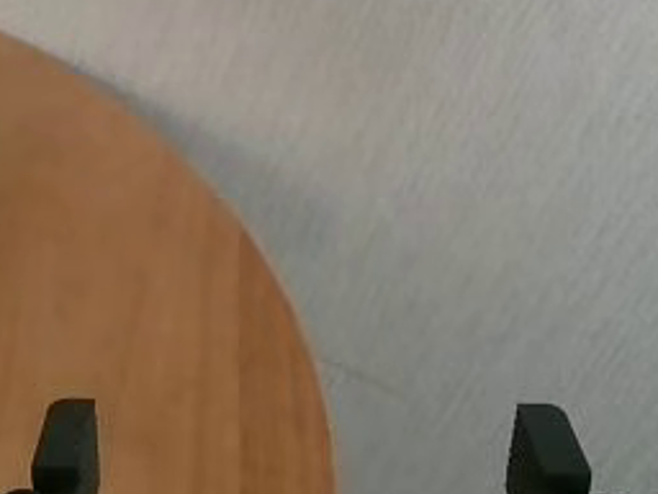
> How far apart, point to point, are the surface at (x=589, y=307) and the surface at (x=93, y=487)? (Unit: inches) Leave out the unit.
18.1
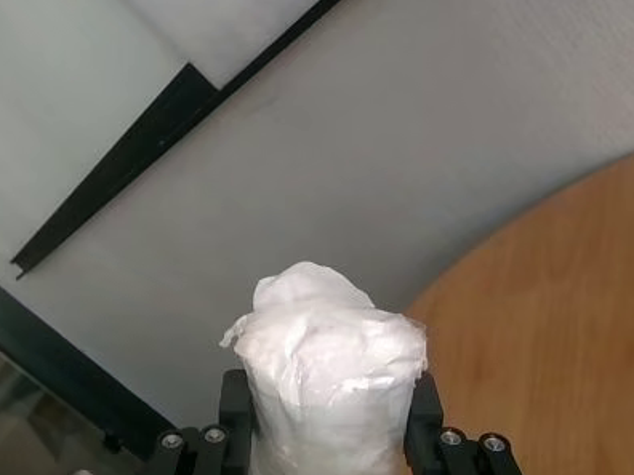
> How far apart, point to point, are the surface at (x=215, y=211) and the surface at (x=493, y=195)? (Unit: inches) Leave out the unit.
17.4
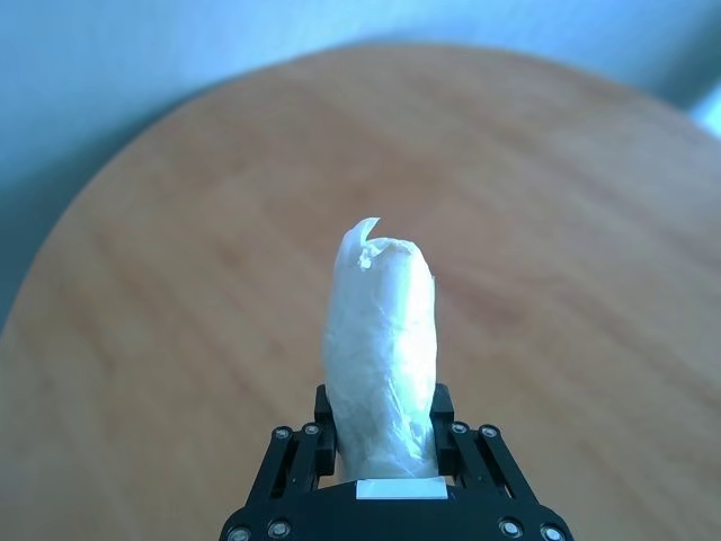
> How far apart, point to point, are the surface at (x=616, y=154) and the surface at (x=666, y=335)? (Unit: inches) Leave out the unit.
6.7
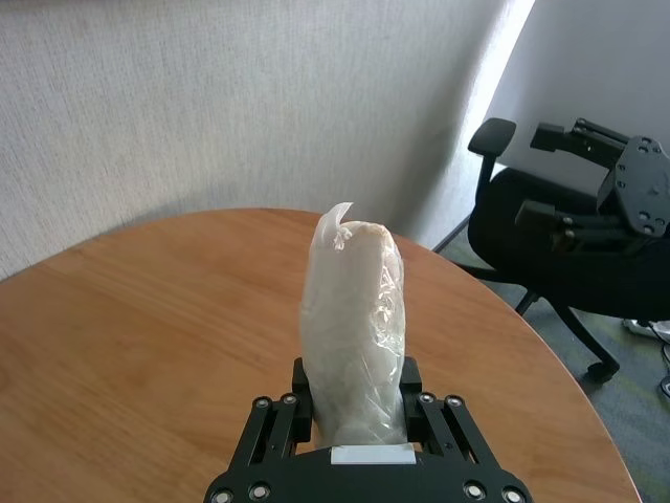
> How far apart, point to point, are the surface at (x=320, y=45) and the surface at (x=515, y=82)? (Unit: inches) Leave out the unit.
25.4
